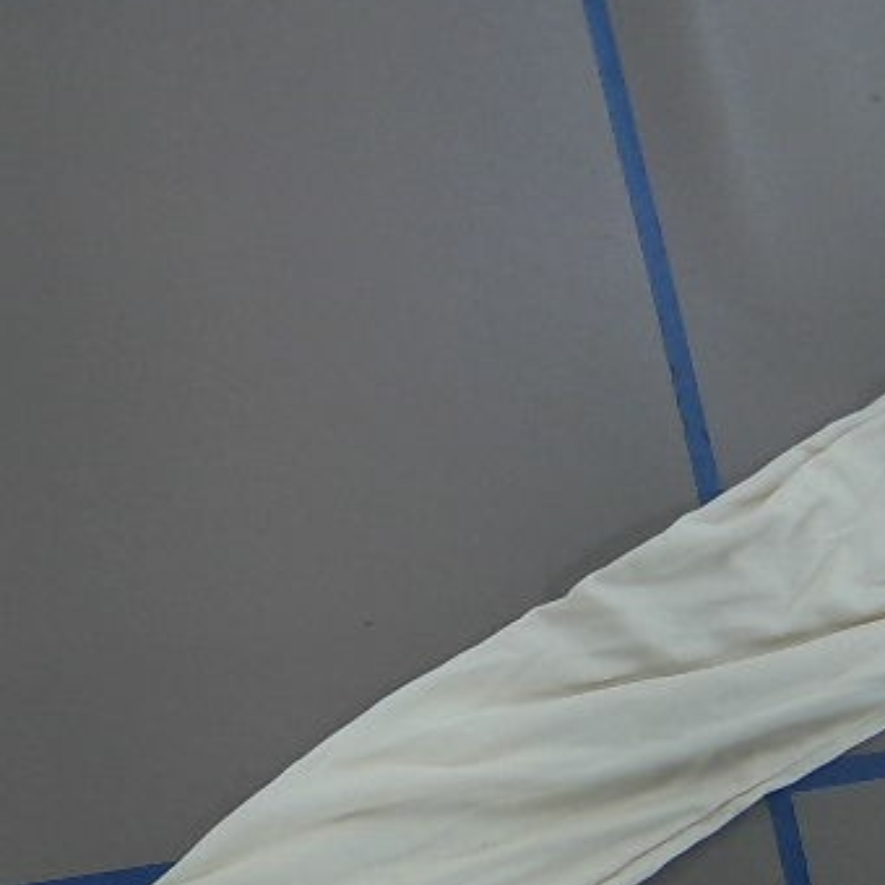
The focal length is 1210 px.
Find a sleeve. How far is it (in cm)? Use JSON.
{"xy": [464, 826], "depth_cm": 42.8}
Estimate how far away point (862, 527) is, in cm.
47.5
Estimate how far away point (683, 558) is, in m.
0.459
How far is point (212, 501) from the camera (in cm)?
44.5
